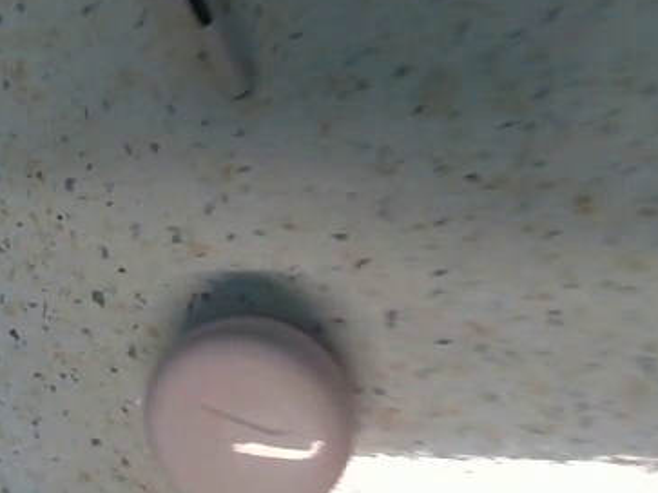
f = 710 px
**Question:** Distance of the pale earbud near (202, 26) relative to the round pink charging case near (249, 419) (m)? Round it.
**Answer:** Roughly 0.08 meters in a straight line.

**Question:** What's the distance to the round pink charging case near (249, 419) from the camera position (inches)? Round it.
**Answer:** Its depth is about 6 inches.

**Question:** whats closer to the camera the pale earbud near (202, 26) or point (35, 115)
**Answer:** The pale earbud near (202, 26), it seems.

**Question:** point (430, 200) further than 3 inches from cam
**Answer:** yes

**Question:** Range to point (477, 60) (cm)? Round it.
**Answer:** Its depth is about 15 centimeters.

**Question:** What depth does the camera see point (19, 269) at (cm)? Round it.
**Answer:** Depth: 18 centimeters.

